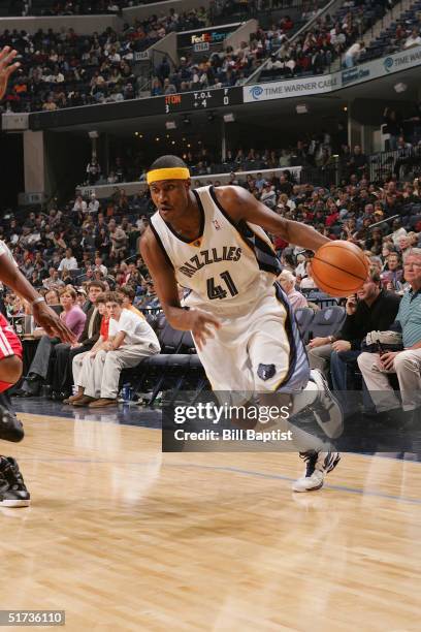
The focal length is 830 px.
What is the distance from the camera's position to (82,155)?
28766 millimetres

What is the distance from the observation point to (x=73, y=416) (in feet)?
27.5

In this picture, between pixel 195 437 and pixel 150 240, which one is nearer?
pixel 150 240

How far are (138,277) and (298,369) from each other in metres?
11.7

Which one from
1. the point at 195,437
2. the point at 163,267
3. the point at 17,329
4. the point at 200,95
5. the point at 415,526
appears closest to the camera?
the point at 415,526

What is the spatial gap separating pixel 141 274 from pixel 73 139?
13062mm

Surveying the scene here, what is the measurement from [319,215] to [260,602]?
14079mm

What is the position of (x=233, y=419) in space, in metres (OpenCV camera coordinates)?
(0.12, 0.51, 4.09)

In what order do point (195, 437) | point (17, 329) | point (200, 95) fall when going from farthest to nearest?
point (200, 95) → point (17, 329) → point (195, 437)

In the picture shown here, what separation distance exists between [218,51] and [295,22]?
278 cm

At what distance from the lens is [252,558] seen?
116 inches

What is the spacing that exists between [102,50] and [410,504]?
25.6 metres

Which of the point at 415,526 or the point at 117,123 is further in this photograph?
the point at 117,123

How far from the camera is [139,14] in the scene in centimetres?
2853

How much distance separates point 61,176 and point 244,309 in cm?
2511

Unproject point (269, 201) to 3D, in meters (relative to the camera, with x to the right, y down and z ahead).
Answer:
(1.30, -2.50, 18.14)

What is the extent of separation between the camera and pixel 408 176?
16578 millimetres

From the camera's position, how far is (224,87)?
72.8 feet

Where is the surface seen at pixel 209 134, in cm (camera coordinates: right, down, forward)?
(-2, -600, 2734)

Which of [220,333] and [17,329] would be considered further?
[17,329]

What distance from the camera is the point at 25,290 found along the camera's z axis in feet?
11.4

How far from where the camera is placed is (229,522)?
11.8ft

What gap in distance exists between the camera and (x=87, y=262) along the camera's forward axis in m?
19.3
